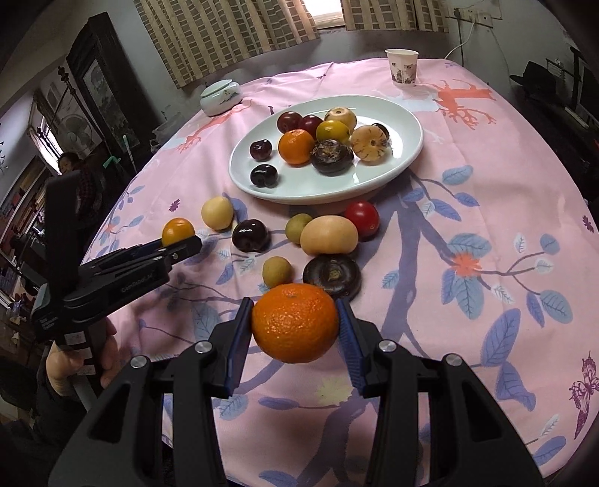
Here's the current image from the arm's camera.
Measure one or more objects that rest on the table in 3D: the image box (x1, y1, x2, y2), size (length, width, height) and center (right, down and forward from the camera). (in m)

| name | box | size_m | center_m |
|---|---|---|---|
| beige oval fruit | [300, 215, 358, 255] | [0.043, 0.024, 0.035] | [0.025, 0.000, 0.181] |

